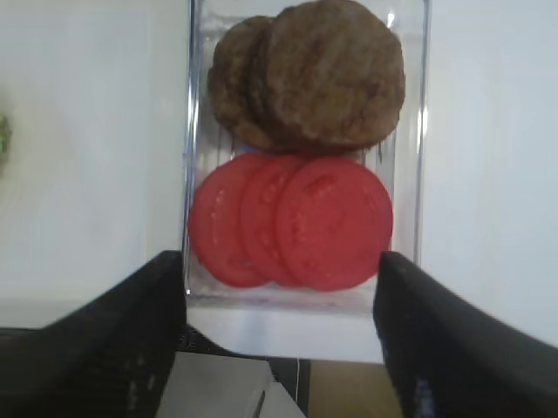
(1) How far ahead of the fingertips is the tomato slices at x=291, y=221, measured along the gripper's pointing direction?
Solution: 124mm.
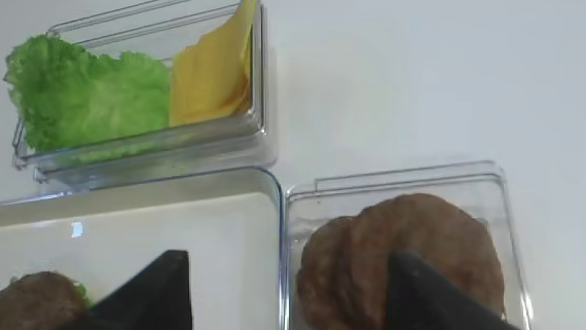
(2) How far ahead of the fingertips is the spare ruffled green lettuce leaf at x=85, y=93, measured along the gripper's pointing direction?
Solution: 327mm.
